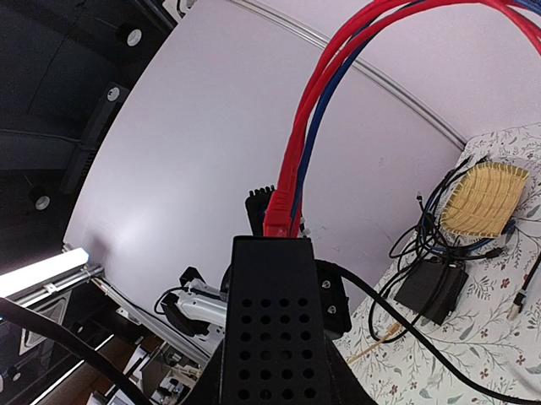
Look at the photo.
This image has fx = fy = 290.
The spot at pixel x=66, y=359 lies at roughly 362.1 centimetres from the camera.
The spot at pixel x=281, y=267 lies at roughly 8.4 centimetres from the camera.
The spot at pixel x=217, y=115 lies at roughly 78.1 centimetres from the camera.
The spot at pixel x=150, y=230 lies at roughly 82.6 centimetres from the camera.
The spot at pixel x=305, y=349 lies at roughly 6.5 centimetres from the camera.
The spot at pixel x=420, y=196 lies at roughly 69.2 centimetres from the camera.
